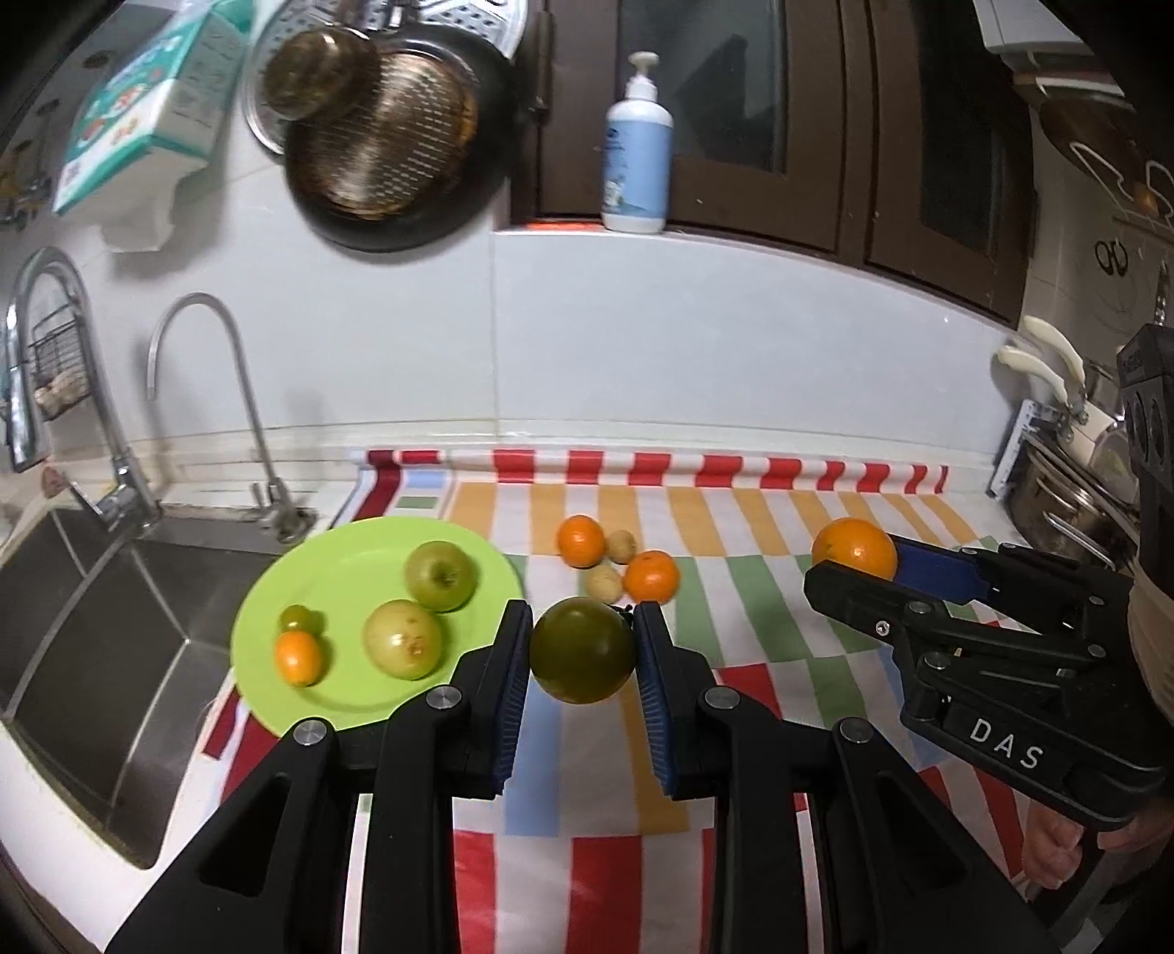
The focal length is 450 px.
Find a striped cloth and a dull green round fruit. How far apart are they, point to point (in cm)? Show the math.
Striped cloth: pixel (580, 859), depth ~ 17.3 cm
Dull green round fruit: pixel (580, 643), depth ~ 10.6 cm
Gap across the image ~ 14.7 cm
Depth gap = 17.3 - 10.6 = 6.7 cm
Straight-line distance = sqrt(gap across the image**2 + depth gap**2) = sqrt(14.7**2 + 6.7**2) = 16.2 cm
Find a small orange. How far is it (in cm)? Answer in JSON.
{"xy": [850, 541], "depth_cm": 14.2}
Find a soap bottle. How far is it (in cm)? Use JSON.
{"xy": [637, 147], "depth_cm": 30.6}
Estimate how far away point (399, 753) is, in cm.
6.2
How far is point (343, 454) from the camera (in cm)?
44.5
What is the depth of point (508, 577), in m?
0.32
